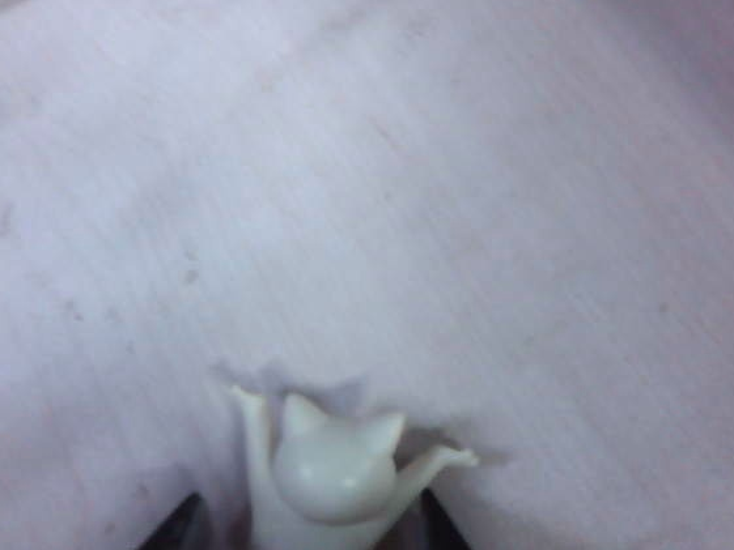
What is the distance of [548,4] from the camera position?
112mm

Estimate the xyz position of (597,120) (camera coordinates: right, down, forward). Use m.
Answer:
(0.042, -0.028, 0.108)

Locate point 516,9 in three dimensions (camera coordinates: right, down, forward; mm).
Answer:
(28, -50, 113)

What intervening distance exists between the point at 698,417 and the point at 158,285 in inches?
3.85

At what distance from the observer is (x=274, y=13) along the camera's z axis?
0.391ft

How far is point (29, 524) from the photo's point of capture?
0.111 meters

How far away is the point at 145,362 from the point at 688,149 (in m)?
0.106

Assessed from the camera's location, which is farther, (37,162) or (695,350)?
(37,162)

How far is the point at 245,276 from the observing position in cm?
11.2

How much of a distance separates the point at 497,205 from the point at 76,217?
82mm

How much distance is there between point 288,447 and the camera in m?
0.105

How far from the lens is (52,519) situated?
0.110 meters

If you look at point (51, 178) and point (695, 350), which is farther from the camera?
point (51, 178)

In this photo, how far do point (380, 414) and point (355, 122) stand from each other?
0.055 metres

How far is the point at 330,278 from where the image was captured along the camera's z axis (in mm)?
110

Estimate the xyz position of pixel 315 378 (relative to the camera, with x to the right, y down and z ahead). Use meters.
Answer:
(-0.009, 0.019, 0.108)

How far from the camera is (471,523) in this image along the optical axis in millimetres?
101

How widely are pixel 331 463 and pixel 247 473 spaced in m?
0.016

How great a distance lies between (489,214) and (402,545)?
0.060 metres

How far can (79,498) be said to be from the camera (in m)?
0.110
